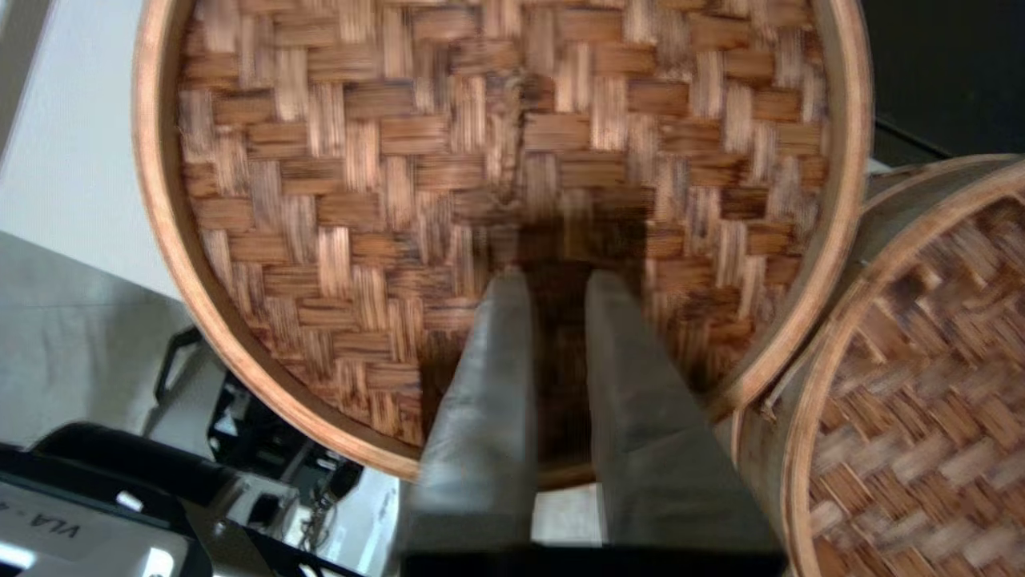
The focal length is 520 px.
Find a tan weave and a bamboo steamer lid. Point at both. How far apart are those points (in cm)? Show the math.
Tan weave: at (916, 502), depth ≈ 22.9 cm
Bamboo steamer lid: at (396, 147), depth ≈ 18.9 cm
Gap in the image plane ≈ 26.4 cm
Depth gap = 22.9 - 18.9 = 4.0 cm
Total distance = √(gap in the image plane² + depth gap²) = √(26.4² + 4.0²) = 26.7 cm
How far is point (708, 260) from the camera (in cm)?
20.2
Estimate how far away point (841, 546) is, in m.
0.23
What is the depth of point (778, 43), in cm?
19.3
